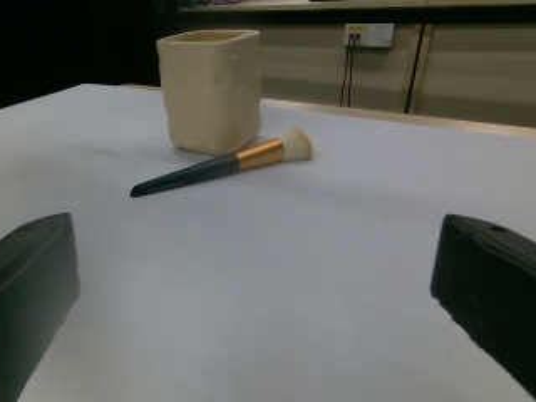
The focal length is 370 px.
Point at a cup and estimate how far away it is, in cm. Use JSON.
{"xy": [210, 57], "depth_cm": 31.0}
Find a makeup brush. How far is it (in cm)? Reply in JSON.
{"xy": [290, 146], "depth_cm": 33.8}
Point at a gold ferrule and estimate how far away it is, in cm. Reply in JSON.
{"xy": [267, 154], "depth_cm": 33.4}
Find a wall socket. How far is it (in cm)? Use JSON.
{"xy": [376, 34], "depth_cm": 131.8}
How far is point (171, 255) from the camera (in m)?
0.24
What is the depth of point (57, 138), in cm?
44.7
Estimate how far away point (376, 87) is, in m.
1.43
